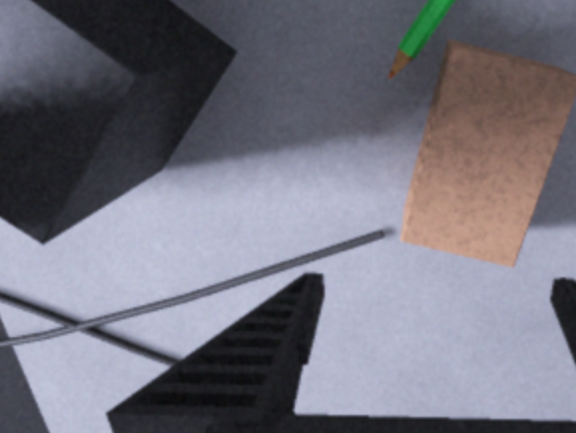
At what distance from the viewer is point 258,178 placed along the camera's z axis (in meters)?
0.28

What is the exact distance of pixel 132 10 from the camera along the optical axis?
21.2cm

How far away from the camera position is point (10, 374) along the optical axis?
1.231 ft

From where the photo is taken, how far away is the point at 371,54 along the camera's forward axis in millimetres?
236

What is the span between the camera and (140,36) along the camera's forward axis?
7.76 inches

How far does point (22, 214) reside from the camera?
205 mm

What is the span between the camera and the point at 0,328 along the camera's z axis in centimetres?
36.1

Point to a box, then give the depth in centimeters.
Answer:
[485,152], 19.9 centimeters
